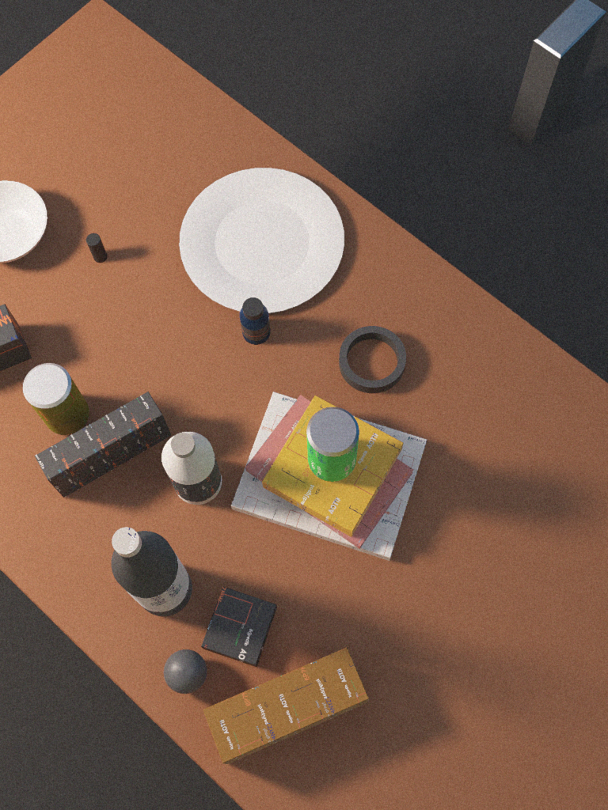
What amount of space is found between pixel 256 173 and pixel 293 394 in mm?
374

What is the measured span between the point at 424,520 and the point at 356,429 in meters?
0.23

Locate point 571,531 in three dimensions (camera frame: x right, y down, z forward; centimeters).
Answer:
(37.3, 17.7, 141.8)

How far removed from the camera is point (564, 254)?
2.33 meters

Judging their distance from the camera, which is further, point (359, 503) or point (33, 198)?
point (33, 198)

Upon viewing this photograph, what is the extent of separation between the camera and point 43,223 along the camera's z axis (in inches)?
61.53

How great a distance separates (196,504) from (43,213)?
519mm

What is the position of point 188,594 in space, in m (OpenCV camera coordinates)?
(-0.156, 0.256, 1.375)

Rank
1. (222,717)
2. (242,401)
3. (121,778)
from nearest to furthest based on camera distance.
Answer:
(222,717), (242,401), (121,778)

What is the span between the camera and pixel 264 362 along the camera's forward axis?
151.3 centimetres

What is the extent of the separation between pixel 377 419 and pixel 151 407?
0.33 metres

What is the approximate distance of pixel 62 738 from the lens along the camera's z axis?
6.482 ft

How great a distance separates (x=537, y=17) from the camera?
8.390 ft

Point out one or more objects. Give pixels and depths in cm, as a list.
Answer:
- bottle (254, 321): 145.9 cm

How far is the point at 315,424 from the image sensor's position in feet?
4.19

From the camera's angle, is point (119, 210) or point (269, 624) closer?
point (269, 624)

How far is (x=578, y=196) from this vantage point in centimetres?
237.6

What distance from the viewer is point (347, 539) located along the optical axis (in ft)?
4.57
